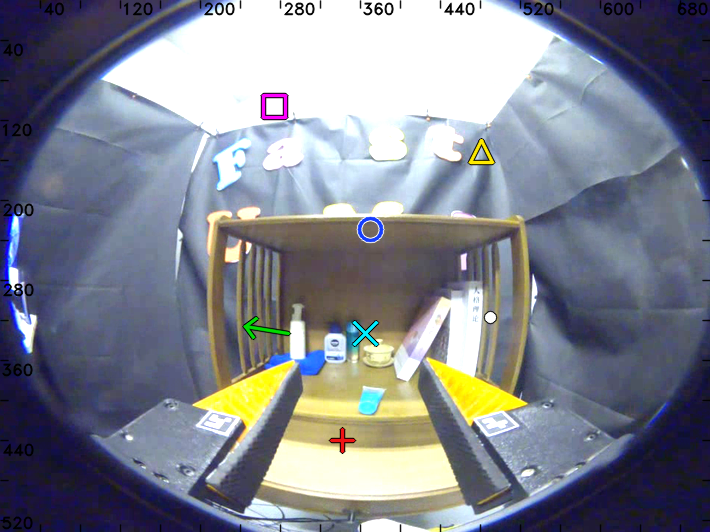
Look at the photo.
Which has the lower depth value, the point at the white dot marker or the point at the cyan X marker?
The point at the white dot marker.

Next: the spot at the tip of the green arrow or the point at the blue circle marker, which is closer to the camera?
The point at the blue circle marker.

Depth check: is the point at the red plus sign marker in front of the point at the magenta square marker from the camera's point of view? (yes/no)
Yes.

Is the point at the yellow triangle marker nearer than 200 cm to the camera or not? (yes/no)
Yes.

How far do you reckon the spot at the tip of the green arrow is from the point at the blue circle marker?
~37.4 cm.

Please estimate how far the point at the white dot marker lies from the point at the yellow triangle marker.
~116.6 cm.

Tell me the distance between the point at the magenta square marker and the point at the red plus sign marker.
~208.6 cm.

